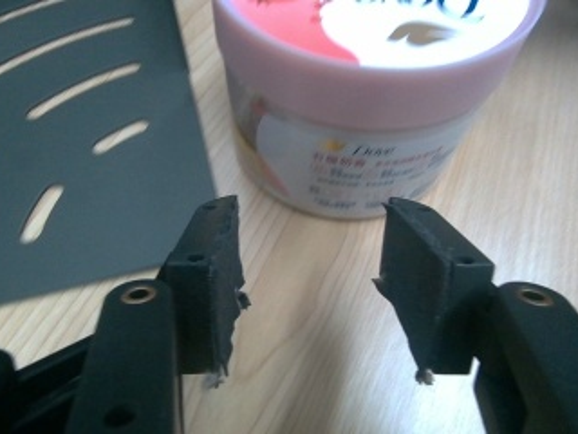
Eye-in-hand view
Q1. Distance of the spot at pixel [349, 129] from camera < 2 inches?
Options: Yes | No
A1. No

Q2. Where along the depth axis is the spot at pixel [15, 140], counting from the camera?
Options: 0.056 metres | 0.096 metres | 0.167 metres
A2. 0.167 metres

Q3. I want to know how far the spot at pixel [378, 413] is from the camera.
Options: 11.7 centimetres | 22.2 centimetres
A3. 11.7 centimetres

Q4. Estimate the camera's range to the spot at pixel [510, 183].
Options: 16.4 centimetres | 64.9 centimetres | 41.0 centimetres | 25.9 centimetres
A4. 16.4 centimetres

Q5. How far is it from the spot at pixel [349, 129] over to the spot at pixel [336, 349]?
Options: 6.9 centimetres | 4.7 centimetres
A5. 6.9 centimetres

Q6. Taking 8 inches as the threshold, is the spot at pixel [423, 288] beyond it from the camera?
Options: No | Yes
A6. No

